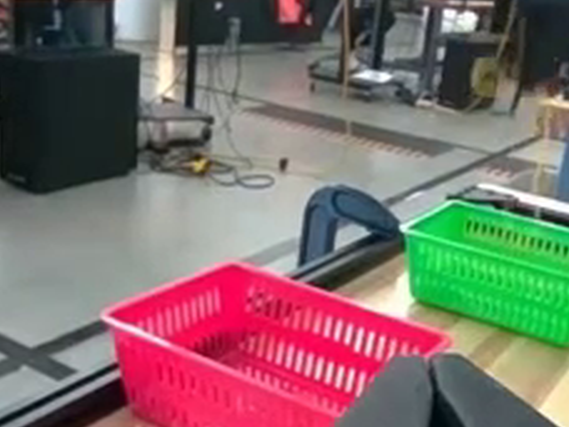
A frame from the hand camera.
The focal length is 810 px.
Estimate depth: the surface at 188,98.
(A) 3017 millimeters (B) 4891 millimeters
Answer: (B)
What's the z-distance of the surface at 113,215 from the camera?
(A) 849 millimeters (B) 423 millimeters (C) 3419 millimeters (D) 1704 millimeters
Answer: (C)
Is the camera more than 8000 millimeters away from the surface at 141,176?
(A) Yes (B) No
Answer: (B)
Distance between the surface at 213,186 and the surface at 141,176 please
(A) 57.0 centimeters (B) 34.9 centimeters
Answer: (B)
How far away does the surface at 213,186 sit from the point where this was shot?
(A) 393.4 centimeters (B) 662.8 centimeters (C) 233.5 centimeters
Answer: (A)
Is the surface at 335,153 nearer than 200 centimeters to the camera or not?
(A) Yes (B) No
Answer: (B)
